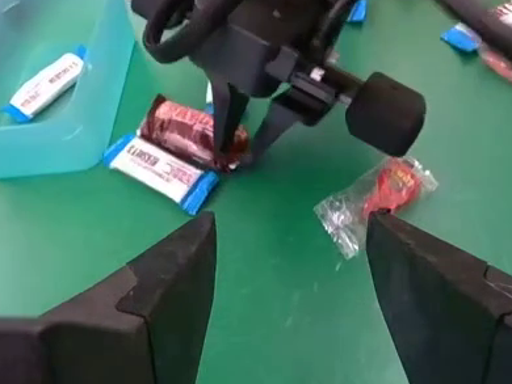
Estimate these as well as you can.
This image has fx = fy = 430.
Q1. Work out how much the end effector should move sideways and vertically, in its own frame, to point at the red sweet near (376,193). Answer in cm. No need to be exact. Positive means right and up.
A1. 7, -6

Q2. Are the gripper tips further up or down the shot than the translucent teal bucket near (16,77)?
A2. down

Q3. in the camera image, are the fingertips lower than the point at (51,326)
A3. no

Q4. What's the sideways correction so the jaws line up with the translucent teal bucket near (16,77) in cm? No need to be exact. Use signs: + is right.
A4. -24

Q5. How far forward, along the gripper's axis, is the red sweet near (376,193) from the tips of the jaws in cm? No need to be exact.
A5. 15

